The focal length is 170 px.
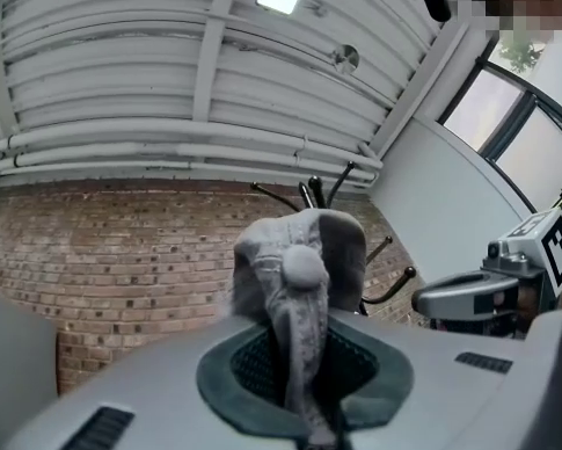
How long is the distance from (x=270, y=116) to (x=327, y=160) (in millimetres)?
670

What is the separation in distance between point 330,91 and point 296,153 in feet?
2.223

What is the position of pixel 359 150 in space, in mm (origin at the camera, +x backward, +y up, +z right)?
(-1895, 915, 943)

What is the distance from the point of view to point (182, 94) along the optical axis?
1045mm

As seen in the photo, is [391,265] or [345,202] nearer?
[391,265]

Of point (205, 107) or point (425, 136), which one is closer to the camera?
point (205, 107)

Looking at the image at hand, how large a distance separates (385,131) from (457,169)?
0.879m

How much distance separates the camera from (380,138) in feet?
5.514

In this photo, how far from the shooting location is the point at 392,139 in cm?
159.0

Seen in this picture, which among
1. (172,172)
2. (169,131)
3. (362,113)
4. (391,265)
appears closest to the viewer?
(169,131)

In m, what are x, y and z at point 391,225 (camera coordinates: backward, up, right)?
(-1.740, -0.007, 1.231)

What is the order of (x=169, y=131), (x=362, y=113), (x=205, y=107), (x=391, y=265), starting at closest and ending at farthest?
(x=169, y=131) → (x=205, y=107) → (x=391, y=265) → (x=362, y=113)

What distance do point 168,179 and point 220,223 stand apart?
578mm

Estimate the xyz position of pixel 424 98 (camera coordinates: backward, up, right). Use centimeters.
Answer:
(-121.5, 132.9, 145.0)

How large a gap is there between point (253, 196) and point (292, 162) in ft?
1.389

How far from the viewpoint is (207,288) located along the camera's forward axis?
83.9cm

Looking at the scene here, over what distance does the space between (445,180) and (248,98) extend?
1850mm

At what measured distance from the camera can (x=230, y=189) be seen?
4.374 feet

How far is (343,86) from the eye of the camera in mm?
1268

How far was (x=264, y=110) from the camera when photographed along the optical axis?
1.336 meters

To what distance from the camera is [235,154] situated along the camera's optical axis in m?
1.189

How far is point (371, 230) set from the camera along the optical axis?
1588mm

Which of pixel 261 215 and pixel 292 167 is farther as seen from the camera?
pixel 292 167
